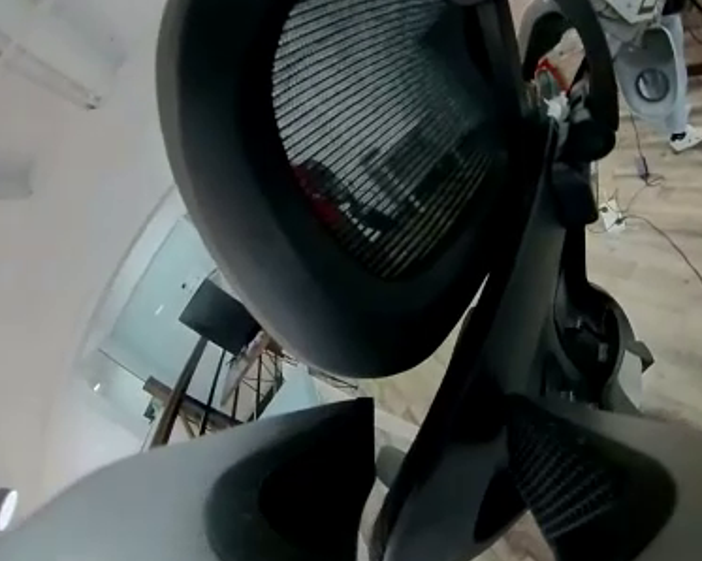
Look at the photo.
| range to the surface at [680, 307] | 582 mm |
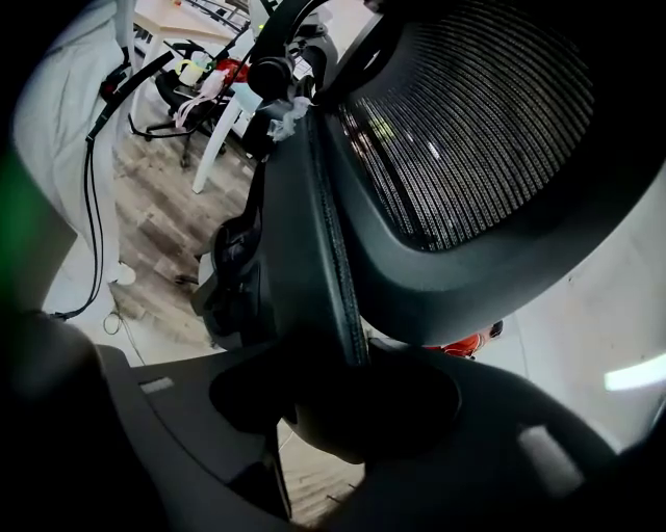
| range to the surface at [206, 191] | 915 mm |
